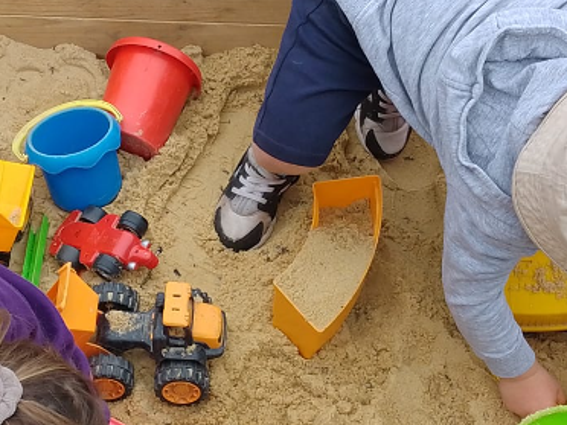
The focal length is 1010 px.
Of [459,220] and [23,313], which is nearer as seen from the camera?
[23,313]

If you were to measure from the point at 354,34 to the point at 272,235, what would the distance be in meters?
0.43

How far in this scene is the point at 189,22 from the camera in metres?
1.92

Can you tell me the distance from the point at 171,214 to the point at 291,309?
327 mm

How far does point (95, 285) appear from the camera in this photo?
1.66m

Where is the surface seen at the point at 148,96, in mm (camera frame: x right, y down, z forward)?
(-245, -209, 1808)

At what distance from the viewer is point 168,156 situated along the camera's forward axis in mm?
1847

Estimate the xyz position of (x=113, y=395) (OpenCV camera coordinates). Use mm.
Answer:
(-273, 293, 1583)

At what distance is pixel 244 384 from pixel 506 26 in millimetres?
719

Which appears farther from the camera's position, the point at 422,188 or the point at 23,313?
the point at 422,188

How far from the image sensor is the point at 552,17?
4.09 feet

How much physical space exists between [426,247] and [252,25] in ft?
1.75

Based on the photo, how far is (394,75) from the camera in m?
1.43

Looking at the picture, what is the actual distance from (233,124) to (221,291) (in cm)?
36

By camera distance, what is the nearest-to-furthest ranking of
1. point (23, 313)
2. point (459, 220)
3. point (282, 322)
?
point (23, 313)
point (459, 220)
point (282, 322)

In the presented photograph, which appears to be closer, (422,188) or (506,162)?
(506,162)

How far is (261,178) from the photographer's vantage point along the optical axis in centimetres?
174

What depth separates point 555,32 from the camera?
4.03ft

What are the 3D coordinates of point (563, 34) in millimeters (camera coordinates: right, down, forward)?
(320, -206, 1221)

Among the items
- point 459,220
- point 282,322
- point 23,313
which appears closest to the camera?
point 23,313

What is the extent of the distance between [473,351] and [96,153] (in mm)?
699

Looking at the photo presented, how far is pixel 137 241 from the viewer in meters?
1.70

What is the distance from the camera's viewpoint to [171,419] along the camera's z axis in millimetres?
1606
